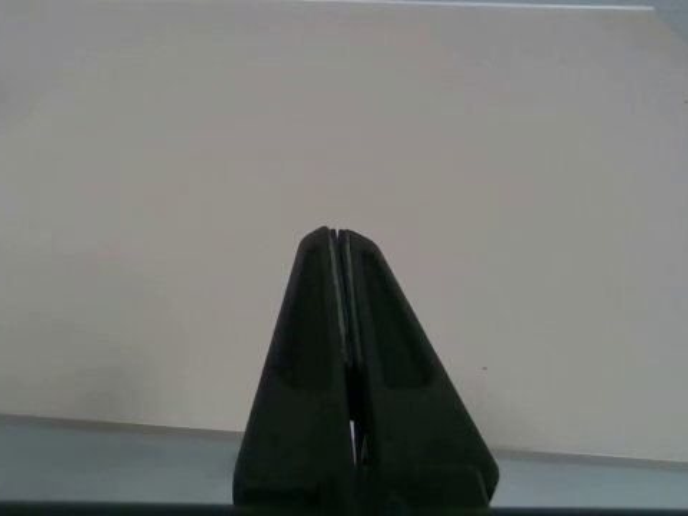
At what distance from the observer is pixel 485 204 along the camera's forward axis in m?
0.375

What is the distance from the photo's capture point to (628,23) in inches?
22.08

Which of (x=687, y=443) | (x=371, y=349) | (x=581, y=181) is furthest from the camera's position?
(x=581, y=181)

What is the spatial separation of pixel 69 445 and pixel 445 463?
27.9cm

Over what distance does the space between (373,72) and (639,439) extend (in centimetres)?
38.2

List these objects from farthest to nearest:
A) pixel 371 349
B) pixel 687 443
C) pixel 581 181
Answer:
pixel 581 181, pixel 687 443, pixel 371 349

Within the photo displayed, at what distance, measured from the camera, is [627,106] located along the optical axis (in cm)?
45.8

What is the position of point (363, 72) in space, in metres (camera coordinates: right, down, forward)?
(0.019, -0.190, 0.482)

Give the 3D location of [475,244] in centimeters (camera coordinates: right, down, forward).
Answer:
(9.4, -1.0, 35.0)

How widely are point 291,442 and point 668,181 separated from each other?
1.420 feet

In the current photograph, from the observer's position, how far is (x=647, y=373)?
29.4cm

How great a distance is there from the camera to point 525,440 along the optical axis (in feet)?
0.876

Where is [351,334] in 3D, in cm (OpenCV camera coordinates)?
(0.1, 1.4, 8.5)

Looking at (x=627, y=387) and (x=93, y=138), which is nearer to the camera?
(x=627, y=387)

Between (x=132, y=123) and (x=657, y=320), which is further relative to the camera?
(x=132, y=123)

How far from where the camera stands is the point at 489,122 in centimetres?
43.7

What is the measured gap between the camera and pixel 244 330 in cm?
29.9

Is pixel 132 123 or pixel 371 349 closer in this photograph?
pixel 371 349

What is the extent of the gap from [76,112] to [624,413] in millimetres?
494

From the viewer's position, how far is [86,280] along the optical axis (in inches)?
12.42

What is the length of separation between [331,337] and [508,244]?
297 mm

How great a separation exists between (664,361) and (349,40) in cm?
41.7

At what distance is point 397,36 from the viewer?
0.525m
